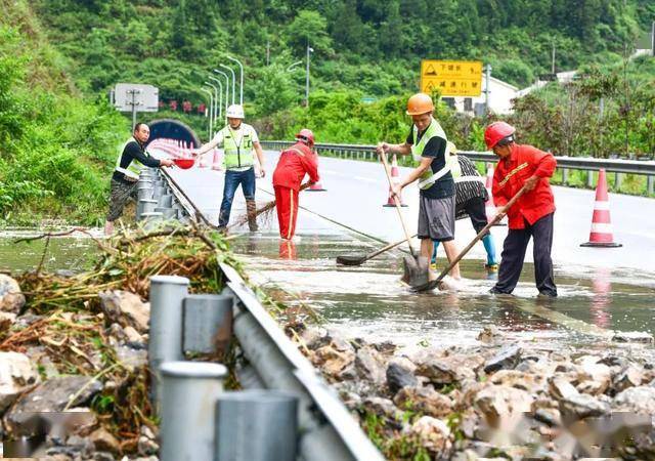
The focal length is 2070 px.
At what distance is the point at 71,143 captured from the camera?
3981cm

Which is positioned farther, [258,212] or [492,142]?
[258,212]

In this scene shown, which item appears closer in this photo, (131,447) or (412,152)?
(131,447)

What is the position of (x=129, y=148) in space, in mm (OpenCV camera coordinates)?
(-2503, -1041, 26209)

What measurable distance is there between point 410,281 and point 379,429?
30.9ft

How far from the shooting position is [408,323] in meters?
14.3

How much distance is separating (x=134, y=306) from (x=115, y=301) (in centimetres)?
14

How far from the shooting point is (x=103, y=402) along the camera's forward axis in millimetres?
8286

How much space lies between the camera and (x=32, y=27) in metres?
63.0

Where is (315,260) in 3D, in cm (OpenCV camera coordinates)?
(-12, 32, 2172)

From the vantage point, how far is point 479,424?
8.65 metres

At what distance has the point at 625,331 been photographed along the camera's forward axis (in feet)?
45.9

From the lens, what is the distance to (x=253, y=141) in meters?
27.9

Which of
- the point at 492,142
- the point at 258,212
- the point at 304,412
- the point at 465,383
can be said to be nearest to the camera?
the point at 304,412

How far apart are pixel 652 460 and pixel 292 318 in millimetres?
5661

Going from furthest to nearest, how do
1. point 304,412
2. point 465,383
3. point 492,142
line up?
point 492,142 > point 465,383 > point 304,412

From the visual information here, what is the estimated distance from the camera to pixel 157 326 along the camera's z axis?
7.67 m

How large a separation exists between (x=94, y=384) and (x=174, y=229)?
9.18 ft

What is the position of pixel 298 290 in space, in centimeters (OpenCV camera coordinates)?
(-24, 50, 1725)

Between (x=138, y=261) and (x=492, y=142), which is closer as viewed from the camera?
(x=138, y=261)

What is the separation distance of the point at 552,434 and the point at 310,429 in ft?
12.1

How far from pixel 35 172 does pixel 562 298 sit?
1325 cm

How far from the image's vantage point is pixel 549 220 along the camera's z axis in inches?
675
